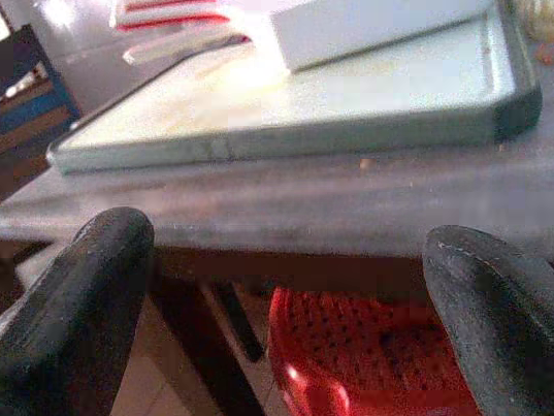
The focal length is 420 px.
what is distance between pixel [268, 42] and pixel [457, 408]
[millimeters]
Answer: 335
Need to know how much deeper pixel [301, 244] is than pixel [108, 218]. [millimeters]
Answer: 101
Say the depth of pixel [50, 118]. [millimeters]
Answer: 920
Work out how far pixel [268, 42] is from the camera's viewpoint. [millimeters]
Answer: 320
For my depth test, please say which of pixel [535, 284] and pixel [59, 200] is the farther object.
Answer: pixel [59, 200]
